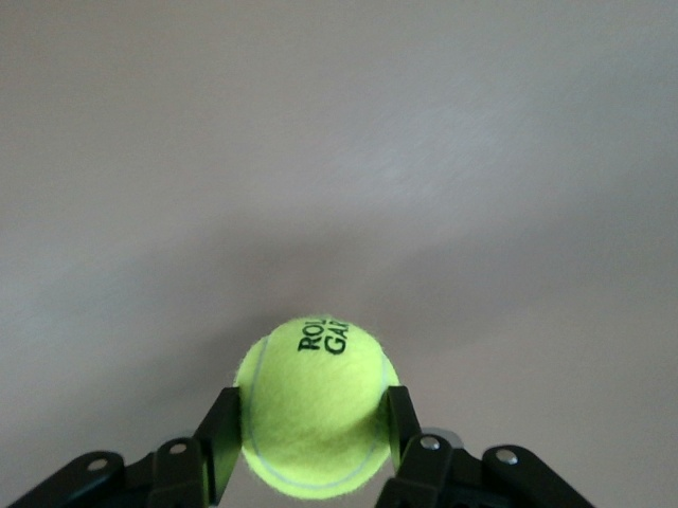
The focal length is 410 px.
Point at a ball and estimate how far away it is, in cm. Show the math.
Location: (315, 409)
Edges: (241, 416), (381, 400)
Size in pixels = √((381 − 241)² + (416 − 400)²) = 141 px
True size ≈ 4.8 cm
Distance = focal length × true size / size in pixels = 410 × 4.8 / 141 = 14.0 cm
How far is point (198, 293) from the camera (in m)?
0.250
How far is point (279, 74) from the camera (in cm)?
23.7
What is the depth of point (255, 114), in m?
0.239
